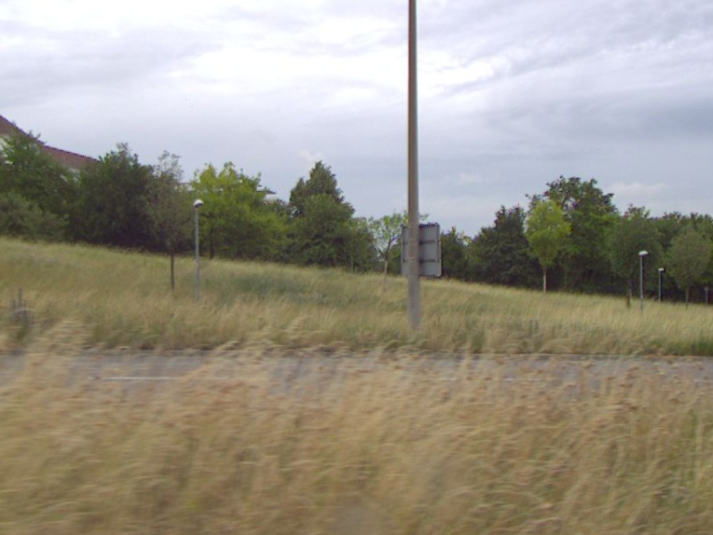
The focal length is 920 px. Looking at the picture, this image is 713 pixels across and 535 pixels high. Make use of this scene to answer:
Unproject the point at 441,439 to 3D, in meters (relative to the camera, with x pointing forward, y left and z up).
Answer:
(4.58, -0.41, -0.82)

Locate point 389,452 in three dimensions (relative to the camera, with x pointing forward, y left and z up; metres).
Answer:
(4.57, -0.15, -0.89)

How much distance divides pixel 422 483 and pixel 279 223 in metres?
74.7

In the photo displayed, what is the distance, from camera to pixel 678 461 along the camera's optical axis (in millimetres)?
5498

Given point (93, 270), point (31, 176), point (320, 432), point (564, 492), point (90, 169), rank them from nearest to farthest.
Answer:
1. point (320, 432)
2. point (564, 492)
3. point (93, 270)
4. point (90, 169)
5. point (31, 176)

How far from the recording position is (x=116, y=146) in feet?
251

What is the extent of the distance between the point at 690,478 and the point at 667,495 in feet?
1.25

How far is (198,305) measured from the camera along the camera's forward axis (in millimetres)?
26873

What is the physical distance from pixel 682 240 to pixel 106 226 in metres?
44.2

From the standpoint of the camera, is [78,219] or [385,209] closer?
[385,209]

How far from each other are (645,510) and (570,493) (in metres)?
0.69

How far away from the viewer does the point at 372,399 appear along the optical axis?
17.3 ft

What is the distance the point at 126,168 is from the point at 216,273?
33.9 meters

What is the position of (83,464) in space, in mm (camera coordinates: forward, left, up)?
(4283, 1318, -910)

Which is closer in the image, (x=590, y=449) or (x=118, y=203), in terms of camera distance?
(x=590, y=449)

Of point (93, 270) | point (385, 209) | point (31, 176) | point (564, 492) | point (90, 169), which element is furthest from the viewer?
point (31, 176)

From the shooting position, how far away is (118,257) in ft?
144

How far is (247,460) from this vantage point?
14.7 feet

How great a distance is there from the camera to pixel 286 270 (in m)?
45.9

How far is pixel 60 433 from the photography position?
357 centimetres

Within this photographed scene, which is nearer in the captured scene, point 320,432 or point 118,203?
point 320,432

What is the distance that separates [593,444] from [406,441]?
3.30ft

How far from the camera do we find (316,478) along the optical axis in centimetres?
442
